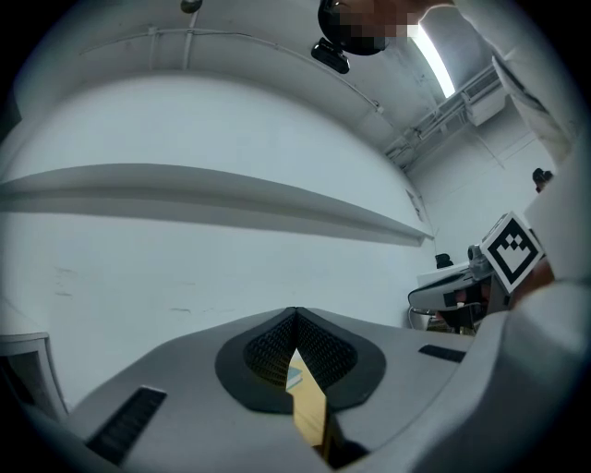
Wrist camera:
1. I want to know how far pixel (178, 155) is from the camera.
385 mm.
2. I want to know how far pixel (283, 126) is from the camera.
758 mm.
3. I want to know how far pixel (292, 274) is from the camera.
636 mm.
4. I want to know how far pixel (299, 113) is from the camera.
963 mm.
